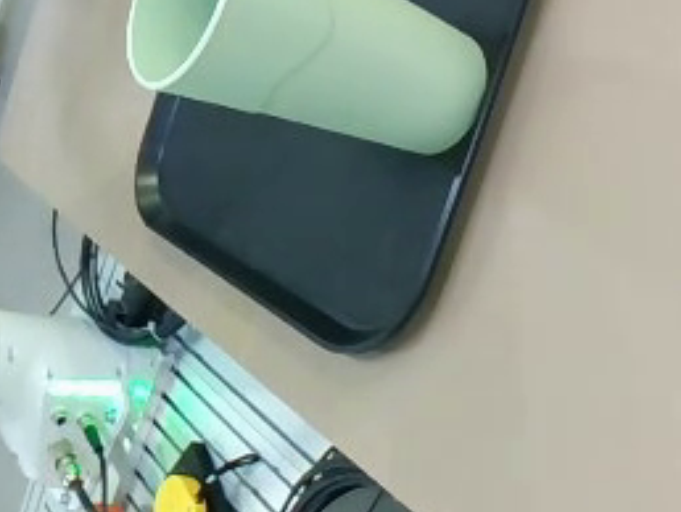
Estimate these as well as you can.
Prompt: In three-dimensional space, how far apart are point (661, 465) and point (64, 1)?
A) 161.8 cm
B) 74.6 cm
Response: B

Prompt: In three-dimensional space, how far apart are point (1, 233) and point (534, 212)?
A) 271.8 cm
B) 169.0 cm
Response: A

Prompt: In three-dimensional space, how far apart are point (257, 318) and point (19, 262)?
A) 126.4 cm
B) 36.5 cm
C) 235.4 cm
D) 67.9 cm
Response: C

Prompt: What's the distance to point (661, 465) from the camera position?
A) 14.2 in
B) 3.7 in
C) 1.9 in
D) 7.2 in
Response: A

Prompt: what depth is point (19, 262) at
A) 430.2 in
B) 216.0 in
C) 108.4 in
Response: C

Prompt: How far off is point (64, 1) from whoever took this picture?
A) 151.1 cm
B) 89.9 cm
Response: B

